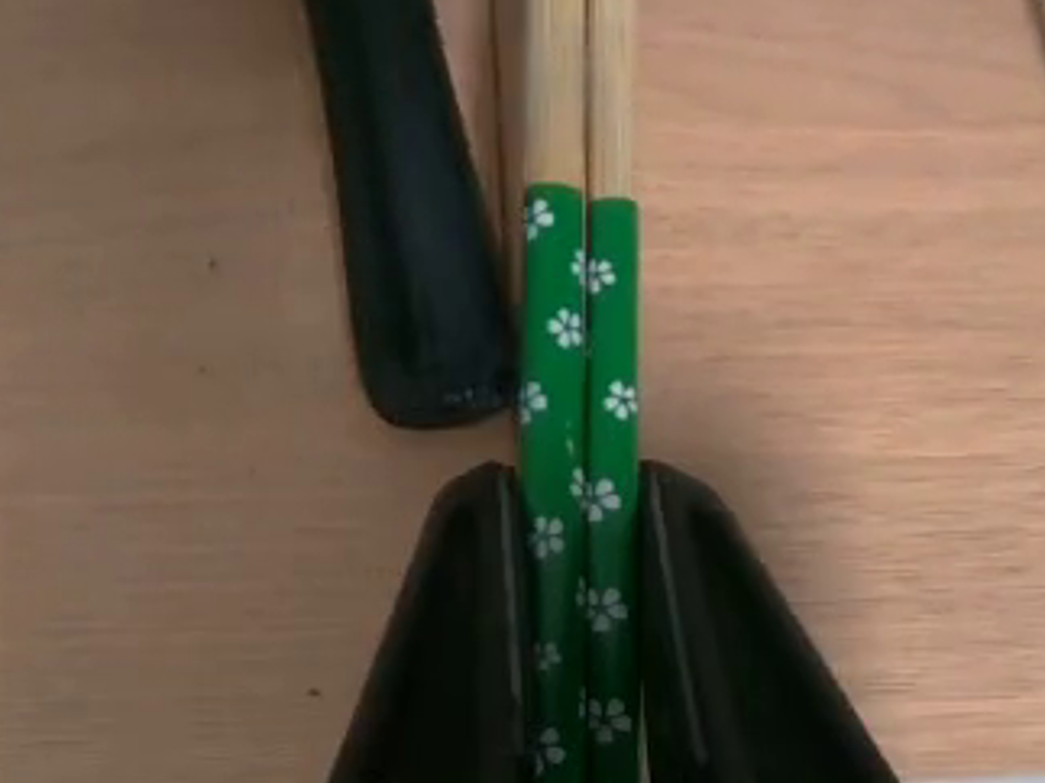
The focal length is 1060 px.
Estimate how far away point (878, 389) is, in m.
0.182
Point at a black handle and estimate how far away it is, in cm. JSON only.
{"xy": [431, 331], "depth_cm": 16.2}
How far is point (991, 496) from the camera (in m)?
0.181
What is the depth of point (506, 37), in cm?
17.5
